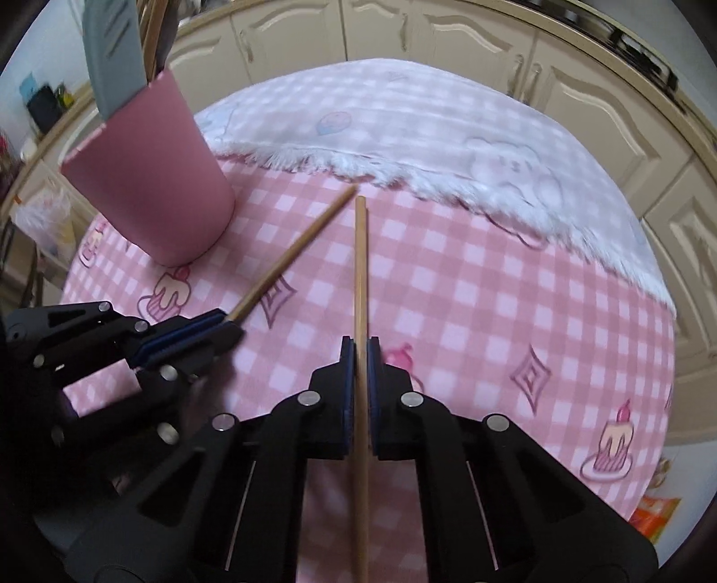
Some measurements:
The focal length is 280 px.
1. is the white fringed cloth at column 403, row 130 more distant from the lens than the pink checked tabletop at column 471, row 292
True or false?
true
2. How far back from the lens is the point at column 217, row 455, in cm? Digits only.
5
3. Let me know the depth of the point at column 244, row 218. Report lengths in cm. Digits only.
17
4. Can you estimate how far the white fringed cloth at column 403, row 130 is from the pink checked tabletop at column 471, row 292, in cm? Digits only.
13
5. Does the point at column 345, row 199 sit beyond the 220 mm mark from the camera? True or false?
false
